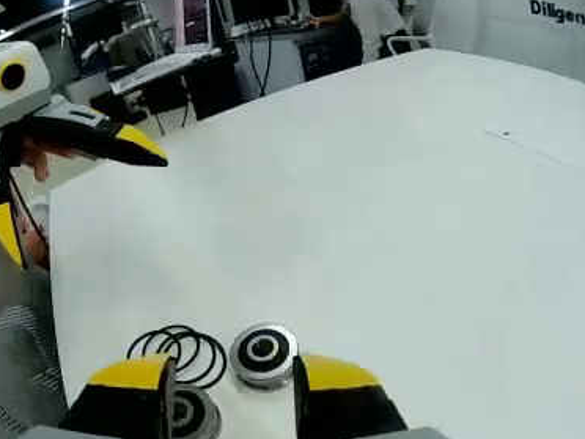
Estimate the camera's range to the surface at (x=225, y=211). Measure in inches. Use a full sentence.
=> The surface at (x=225, y=211) appears at a camera distance of 13.8 in.
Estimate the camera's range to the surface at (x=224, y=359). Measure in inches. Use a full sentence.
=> The surface at (x=224, y=359) appears at a camera distance of 8.1 in.
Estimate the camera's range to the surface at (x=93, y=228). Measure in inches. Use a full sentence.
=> The surface at (x=93, y=228) appears at a camera distance of 14.1 in.
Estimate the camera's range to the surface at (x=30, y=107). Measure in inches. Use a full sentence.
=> The surface at (x=30, y=107) appears at a camera distance of 7.8 in.
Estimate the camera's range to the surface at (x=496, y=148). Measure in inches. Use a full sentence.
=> The surface at (x=496, y=148) appears at a camera distance of 15.2 in.
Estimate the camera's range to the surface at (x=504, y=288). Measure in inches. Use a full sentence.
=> The surface at (x=504, y=288) appears at a camera distance of 8.6 in.
